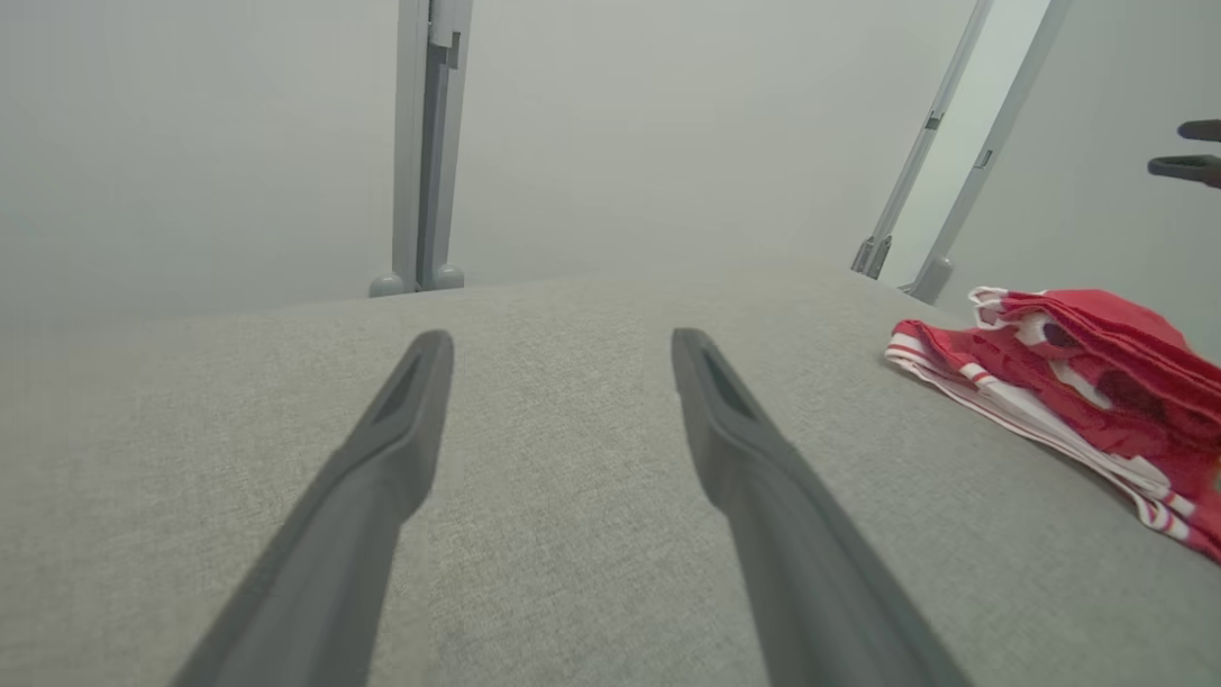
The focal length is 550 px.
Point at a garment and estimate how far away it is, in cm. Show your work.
Position in the image: (1089, 406)
Edges: (1067, 456), (1151, 312)
Span in the image = sqrt((1151 - 1067)^2 + (456 - 312)^2) = 167 px
True span: about 9.3 cm
Depth = focal length * true span / span in the image = 550 * 9.3 / 167 = 30.6 cm
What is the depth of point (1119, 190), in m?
0.885
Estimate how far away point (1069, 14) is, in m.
0.926
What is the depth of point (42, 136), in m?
0.417
